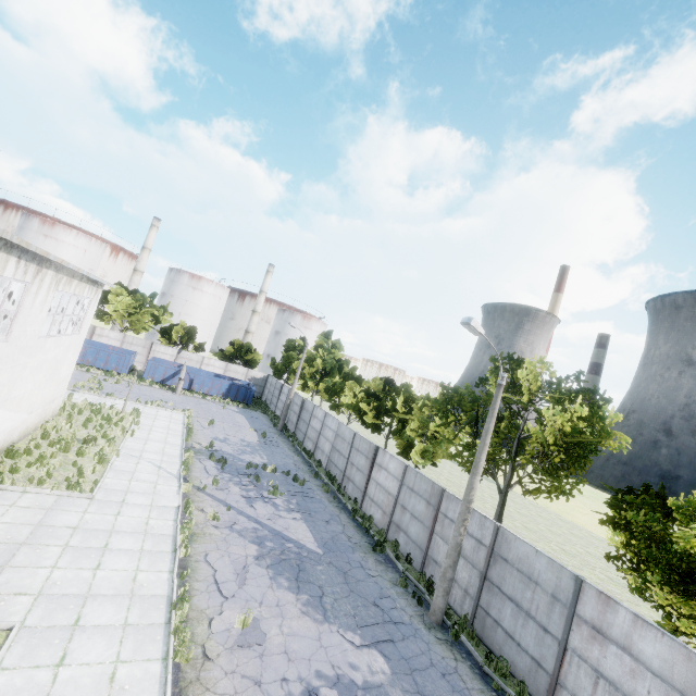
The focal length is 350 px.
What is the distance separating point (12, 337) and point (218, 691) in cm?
1219

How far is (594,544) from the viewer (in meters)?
28.3

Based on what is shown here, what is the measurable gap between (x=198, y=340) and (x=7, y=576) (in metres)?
69.2

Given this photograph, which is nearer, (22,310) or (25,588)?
(25,588)

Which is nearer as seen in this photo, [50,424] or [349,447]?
[50,424]

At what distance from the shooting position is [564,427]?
46.2 feet

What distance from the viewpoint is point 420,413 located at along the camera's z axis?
25344 mm

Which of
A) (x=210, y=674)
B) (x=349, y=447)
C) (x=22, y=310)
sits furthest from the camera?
(x=349, y=447)

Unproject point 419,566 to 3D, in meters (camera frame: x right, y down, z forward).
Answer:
(3.08, 9.44, 15.06)

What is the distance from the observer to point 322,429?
28.0 m

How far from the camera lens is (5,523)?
1035 cm

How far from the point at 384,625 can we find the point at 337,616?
1.57 meters

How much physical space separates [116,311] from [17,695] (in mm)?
45197

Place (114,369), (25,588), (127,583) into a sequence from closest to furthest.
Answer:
(25,588), (127,583), (114,369)

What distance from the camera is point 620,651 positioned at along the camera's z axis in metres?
8.65

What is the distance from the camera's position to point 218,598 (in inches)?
394

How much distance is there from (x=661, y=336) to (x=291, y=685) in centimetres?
9645

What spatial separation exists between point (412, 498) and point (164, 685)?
11.7 metres

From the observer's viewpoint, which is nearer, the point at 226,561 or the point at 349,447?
the point at 226,561

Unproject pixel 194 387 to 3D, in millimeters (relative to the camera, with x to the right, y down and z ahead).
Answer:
(-17149, 4423, 38781)

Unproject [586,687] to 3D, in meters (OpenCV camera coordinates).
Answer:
(6.18, 8.80, 9.01)

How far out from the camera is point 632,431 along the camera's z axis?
233 ft

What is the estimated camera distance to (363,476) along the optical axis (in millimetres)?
20703
